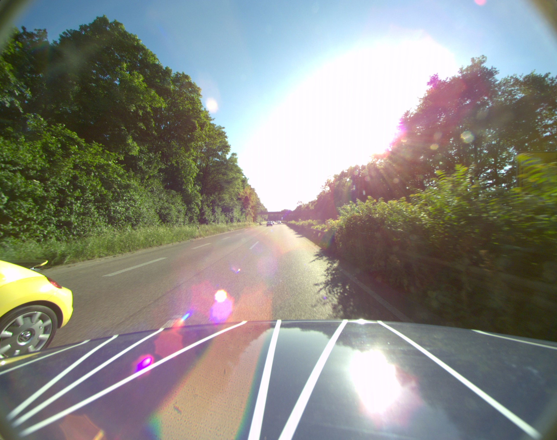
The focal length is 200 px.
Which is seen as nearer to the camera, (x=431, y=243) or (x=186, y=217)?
(x=431, y=243)

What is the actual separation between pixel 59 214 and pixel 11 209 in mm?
2010

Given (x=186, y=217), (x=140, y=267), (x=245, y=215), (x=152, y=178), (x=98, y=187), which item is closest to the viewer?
(x=140, y=267)

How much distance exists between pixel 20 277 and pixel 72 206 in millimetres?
10965

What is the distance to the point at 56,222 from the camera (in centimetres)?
928

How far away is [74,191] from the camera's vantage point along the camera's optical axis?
10.4 m

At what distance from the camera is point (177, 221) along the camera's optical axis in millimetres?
21702

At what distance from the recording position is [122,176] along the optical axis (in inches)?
579

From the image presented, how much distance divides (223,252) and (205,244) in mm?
4905

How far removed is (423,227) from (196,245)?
14072 mm

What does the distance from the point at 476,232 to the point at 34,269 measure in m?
6.51

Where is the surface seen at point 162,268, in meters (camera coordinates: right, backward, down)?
(-4.45, -7.45, 1.78)

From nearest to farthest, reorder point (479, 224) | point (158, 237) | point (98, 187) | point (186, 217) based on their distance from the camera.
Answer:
point (479, 224) → point (98, 187) → point (158, 237) → point (186, 217)

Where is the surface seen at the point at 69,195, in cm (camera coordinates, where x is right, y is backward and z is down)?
(-1067, -991, -137)

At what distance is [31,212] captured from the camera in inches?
331

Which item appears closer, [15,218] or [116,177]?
[15,218]

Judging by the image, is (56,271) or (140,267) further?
(140,267)

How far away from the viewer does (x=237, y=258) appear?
29.1 feet

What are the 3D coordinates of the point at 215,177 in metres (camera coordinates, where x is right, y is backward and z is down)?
(-14.34, -44.07, -9.99)

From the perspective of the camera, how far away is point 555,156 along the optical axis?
47.9 feet

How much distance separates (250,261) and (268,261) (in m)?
0.80

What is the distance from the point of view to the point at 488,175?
2108cm

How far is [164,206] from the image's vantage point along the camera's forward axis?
19472 mm
